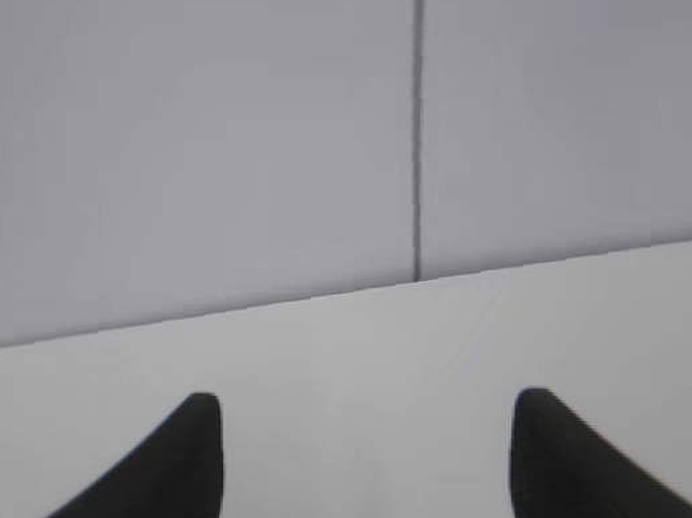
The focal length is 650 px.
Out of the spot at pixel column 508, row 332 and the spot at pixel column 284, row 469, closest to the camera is the spot at pixel column 284, row 469.
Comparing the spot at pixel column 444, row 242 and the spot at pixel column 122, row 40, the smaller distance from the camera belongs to the spot at pixel column 122, row 40.
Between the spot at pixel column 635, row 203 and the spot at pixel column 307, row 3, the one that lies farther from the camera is the spot at pixel column 635, row 203.
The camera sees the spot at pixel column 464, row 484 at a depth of 36 cm.
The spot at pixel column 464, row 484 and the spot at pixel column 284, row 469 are 10 cm apart.
